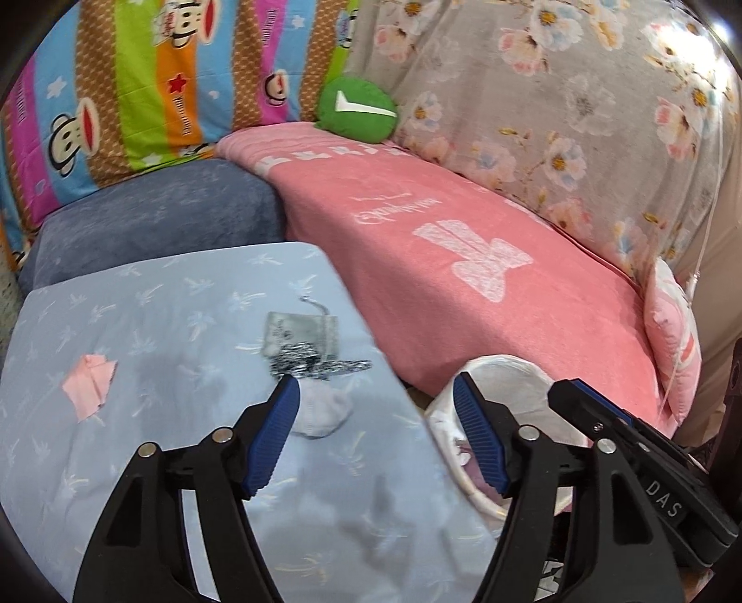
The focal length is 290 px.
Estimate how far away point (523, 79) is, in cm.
63.1
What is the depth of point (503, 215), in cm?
77.0
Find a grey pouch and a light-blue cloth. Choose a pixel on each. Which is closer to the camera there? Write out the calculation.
Grey pouch: at (284, 327), depth ≈ 36.3 cm
Light-blue cloth: at (361, 516), depth ≈ 21.8 cm
Compare the depths: 21.8 < 36.3
Closer to the camera: light-blue cloth
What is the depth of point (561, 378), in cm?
36.9
